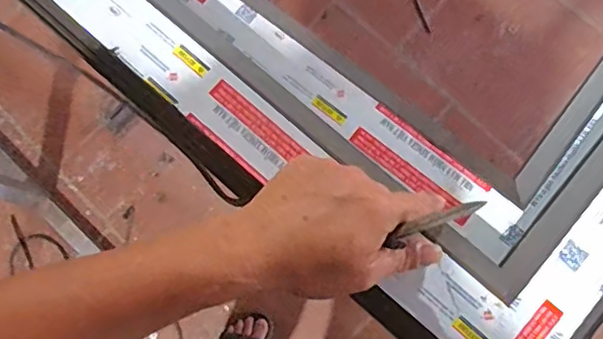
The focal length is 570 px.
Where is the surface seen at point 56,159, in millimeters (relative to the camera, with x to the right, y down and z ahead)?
(-598, -25, 1415)

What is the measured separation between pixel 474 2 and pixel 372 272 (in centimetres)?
125.8

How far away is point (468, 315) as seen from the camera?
409mm

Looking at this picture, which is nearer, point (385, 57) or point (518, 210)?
point (518, 210)

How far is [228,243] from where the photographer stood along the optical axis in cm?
34.8

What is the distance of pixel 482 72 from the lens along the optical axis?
1397mm

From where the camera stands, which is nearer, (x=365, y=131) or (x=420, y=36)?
(x=365, y=131)

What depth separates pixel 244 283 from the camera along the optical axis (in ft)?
1.141

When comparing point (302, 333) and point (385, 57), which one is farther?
point (385, 57)

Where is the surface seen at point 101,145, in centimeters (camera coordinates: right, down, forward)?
(-48.6, -5.8, 140.2)

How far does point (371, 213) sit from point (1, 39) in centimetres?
141.9

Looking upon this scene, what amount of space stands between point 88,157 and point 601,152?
1.223m

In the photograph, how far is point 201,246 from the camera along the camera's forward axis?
0.346m

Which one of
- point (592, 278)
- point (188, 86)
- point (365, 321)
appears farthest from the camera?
point (365, 321)

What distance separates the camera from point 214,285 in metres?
0.346

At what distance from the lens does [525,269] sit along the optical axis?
1.372 feet

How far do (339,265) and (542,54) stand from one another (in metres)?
1.228

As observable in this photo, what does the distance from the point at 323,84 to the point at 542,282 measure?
0.238m

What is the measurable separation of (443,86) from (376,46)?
0.201 m

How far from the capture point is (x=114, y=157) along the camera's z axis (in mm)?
1397

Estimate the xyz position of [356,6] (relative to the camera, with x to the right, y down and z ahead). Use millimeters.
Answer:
(143, -429, 1471)

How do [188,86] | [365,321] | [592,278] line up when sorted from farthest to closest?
[365,321] → [188,86] → [592,278]

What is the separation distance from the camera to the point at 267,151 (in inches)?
17.44
